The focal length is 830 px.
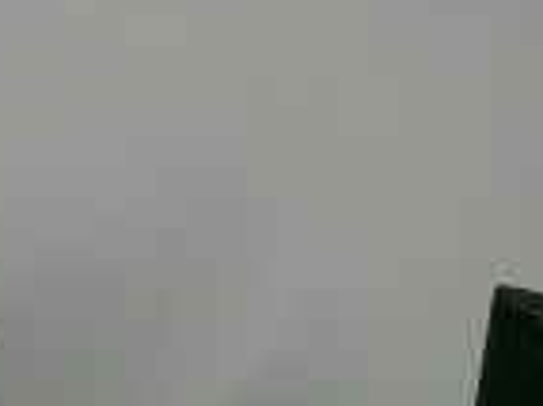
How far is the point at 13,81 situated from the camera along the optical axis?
0.791ft

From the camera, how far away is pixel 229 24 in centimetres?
27.0

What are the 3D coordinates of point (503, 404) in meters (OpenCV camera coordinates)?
(0.026, 0.023, 0.098)

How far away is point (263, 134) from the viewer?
0.243 meters

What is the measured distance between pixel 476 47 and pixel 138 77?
10.8cm

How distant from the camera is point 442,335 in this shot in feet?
0.687

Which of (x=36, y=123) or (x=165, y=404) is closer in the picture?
(x=165, y=404)

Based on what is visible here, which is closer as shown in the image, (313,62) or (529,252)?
(529,252)

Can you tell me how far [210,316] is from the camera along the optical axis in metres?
0.202

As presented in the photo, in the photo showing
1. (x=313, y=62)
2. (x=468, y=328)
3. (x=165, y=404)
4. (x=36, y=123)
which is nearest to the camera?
(x=165, y=404)

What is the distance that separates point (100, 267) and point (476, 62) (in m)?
0.140

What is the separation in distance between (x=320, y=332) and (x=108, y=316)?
5.2 centimetres

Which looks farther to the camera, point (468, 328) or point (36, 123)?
point (36, 123)

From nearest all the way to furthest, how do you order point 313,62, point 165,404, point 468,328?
point 165,404, point 468,328, point 313,62

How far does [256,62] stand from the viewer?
26.1 cm

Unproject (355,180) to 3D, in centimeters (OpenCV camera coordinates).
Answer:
(2.2, -0.6, 23.7)

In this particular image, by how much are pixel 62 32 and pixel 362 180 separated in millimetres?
103

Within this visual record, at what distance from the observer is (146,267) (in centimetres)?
20.8

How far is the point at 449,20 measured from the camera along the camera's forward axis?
0.287m

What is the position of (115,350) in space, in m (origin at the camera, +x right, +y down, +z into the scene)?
(-0.037, 0.035, 0.191)

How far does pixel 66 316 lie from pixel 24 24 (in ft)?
0.354

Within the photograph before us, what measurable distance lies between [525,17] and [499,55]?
23 mm

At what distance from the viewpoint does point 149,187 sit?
0.734 feet
